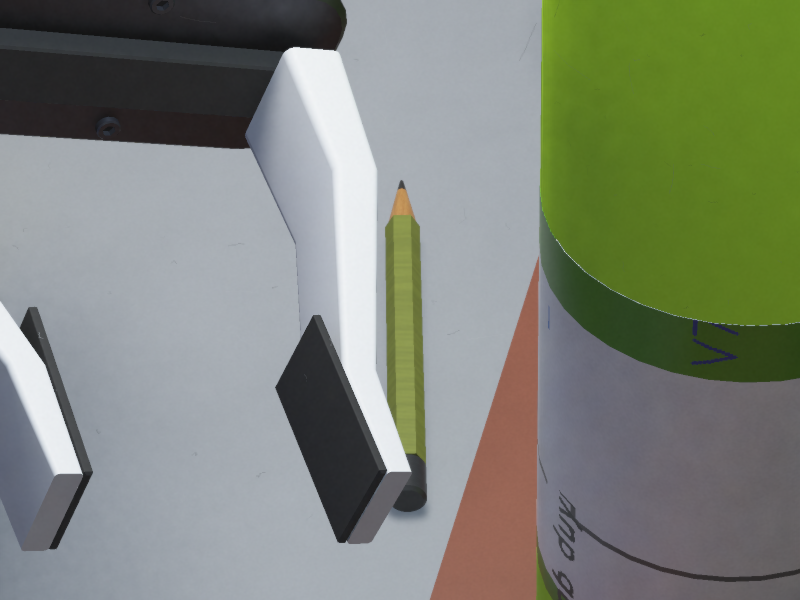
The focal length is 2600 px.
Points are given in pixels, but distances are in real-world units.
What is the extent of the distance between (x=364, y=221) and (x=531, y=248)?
0.315 meters

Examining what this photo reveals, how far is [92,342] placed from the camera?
0.770 meters

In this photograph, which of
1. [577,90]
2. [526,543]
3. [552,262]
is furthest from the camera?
[526,543]

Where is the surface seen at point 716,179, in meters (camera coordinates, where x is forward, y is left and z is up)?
(0.513, -0.062, 0.024)

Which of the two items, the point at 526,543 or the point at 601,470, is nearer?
the point at 601,470

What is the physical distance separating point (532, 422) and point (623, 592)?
0.139 meters

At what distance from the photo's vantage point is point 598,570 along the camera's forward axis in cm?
60.6

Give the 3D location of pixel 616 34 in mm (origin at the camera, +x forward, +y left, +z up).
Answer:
(504, -42, 51)

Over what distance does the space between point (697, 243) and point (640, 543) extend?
9.3cm

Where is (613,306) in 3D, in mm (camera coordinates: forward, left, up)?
(549, -45, -1)

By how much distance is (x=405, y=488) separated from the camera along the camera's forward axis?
70.8 centimetres

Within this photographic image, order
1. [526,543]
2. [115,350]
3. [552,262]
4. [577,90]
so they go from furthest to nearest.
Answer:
[115,350] > [526,543] > [552,262] > [577,90]

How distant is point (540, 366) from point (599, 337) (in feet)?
0.136

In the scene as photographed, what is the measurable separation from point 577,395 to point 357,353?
0.424ft

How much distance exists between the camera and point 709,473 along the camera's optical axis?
56.8 centimetres

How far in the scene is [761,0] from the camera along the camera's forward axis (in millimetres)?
485

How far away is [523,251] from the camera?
795mm

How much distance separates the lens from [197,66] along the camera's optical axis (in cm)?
50.6

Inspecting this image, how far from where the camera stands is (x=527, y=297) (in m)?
0.777

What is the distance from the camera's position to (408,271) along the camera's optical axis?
0.774 m

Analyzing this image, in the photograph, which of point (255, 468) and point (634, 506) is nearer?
point (634, 506)

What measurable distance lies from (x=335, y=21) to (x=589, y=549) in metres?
0.154

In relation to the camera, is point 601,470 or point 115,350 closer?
point 601,470
